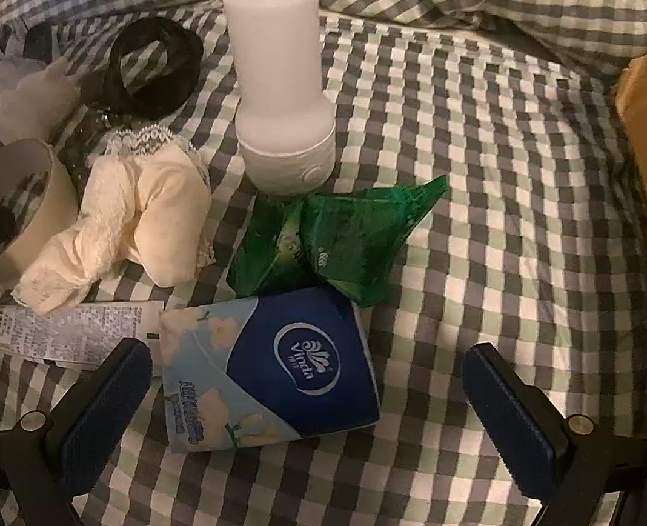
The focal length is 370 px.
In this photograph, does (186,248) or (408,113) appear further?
(408,113)

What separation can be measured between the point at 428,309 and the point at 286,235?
65 millimetres

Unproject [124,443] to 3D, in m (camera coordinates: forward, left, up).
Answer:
(0.123, 0.079, -0.075)

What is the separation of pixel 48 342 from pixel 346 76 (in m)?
0.219

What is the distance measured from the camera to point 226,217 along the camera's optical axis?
168mm

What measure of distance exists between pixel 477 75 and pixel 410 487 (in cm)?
23.9

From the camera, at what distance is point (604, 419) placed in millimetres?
122

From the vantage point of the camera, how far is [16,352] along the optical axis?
4.96 inches

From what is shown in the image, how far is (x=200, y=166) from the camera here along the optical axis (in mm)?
147

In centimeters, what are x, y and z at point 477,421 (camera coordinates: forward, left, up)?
(13.1, -6.2, -6.4)

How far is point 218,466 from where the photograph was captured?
0.401ft

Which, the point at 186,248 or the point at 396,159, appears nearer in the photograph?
the point at 186,248

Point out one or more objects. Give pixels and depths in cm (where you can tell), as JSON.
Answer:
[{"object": "blue Vinda tissue pack", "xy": [273, 366], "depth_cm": 11.8}, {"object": "white bottle", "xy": [278, 82], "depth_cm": 11.9}, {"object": "black band", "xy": [151, 63]}, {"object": "white tube", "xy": [54, 325], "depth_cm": 13.6}, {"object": "tape roll", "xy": [23, 203], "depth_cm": 16.8}]

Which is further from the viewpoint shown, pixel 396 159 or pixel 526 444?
pixel 396 159

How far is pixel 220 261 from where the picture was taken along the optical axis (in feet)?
0.522

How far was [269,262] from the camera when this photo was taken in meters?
0.134

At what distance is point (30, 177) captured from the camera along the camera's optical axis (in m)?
0.177

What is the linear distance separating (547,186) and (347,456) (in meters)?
0.168
